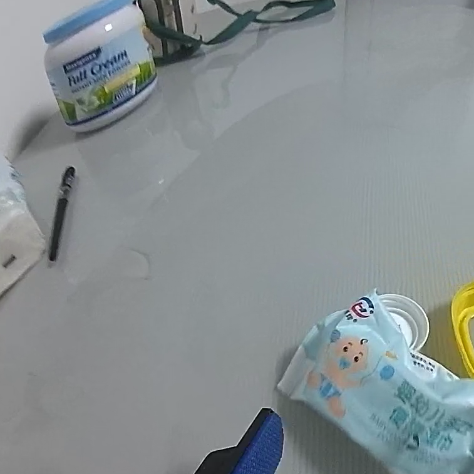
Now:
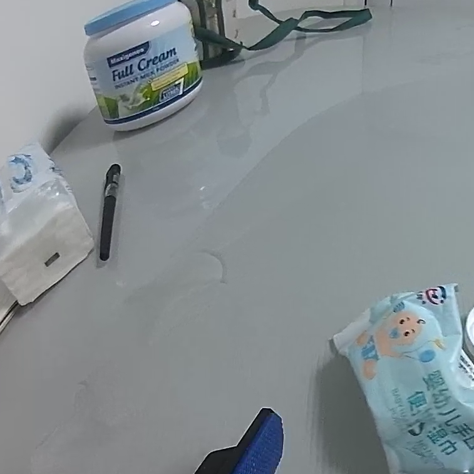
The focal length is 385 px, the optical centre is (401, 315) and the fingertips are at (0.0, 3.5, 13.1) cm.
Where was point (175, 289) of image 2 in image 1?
[110, 286]
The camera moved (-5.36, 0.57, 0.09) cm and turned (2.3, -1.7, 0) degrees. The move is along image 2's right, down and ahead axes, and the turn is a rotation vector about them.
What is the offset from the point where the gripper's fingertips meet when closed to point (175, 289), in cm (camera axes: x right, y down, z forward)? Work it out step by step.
In image 1: (110, 286)
Lens distortion: too large to triangulate
Depth ≈ 22.3 cm
Right of the camera ≈ -15.1 cm
Down from the camera ≈ -1.7 cm
From the fingertips = (right, down, depth) - fingertips = (-15.1, -1.7, 22.3) - (0.0, 3.5, 13.1) = (-15.1, -5.2, 9.2) cm
Would the fingertips close on that exact spot? no
